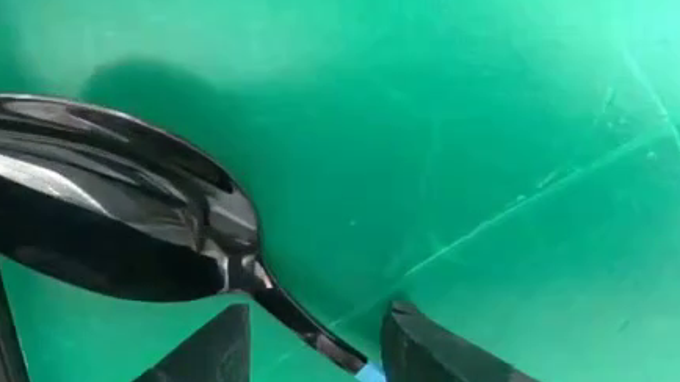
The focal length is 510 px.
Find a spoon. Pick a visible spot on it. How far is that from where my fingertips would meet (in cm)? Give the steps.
Where the fingertips would meet: at (317, 327), depth: about 11.0 cm
Spoon: at (72, 185), depth: about 9.1 cm
Forward = object depth - fingertip depth = 9.1 - 11.0 = -1.9 cm
Right of the fingertips: about -4.6 cm
Down from the fingertips: about -2.9 cm
Distance = sqrt(forward^2 + right^2 + down^2) = sqrt((-1.9)^2 + (-4.6)^2 + (-2.9)^2) = 5.8 cm
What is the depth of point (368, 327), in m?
0.121
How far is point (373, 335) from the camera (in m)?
0.122
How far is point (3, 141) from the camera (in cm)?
8.9
